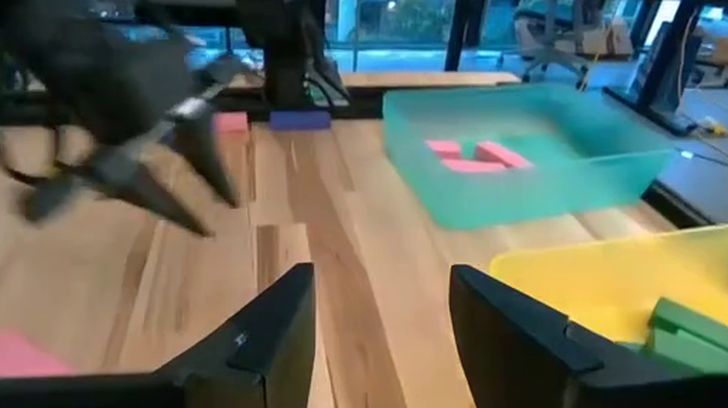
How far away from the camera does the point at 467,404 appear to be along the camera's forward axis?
0.28 metres

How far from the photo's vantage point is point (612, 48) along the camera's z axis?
364.4 centimetres

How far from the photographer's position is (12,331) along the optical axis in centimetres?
30.0

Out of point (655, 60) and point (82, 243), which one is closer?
point (82, 243)

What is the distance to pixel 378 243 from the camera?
40.7 cm

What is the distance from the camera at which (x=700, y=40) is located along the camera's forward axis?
2993 mm

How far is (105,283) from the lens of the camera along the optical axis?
344mm

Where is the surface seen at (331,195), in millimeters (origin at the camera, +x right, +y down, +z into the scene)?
(-33, -8, 464)

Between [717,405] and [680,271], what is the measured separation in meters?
0.36

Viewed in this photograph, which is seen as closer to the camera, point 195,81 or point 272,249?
point 195,81

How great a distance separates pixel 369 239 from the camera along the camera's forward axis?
1.352ft

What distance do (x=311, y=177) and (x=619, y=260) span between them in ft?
0.97

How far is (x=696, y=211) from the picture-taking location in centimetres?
46.0

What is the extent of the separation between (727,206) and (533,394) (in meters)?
2.73

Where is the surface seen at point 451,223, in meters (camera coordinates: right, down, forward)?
(0.080, 0.018, 0.428)

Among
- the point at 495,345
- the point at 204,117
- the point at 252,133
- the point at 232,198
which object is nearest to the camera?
the point at 495,345

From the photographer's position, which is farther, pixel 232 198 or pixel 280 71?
pixel 280 71

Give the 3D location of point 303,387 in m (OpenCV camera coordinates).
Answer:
(-0.011, 0.034, 0.086)

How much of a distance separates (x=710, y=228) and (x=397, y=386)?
0.25 m

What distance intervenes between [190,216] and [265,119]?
0.28 metres

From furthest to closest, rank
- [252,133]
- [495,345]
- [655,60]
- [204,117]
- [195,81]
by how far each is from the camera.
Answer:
[655,60], [252,133], [204,117], [195,81], [495,345]

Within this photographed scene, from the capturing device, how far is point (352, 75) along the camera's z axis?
2.441 feet

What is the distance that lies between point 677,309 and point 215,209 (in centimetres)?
38.5
